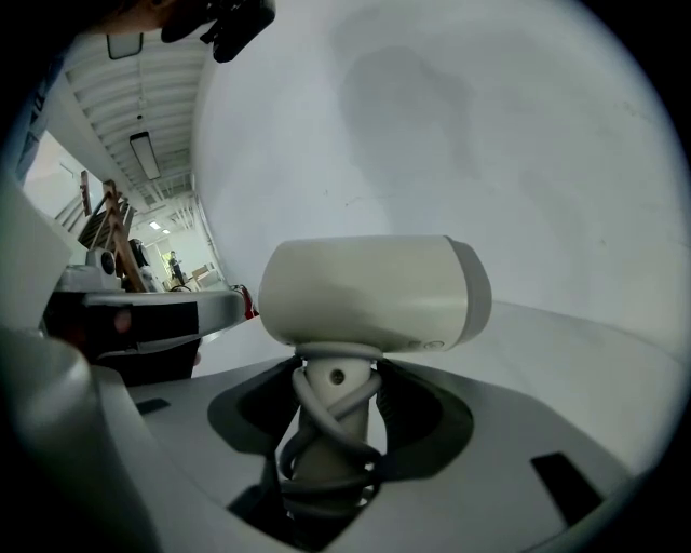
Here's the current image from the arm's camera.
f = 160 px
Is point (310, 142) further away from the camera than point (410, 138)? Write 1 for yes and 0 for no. 1
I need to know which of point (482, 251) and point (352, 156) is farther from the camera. point (352, 156)
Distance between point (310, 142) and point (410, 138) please 243 millimeters
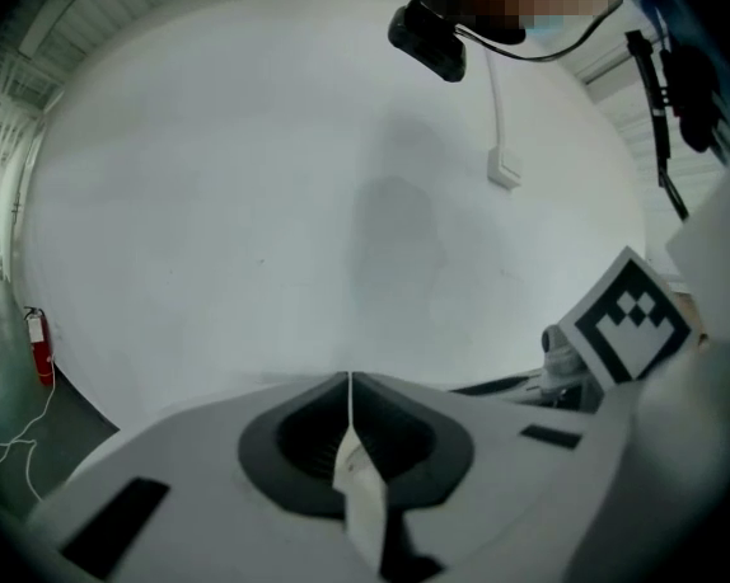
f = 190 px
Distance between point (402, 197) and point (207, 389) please 673 millimeters
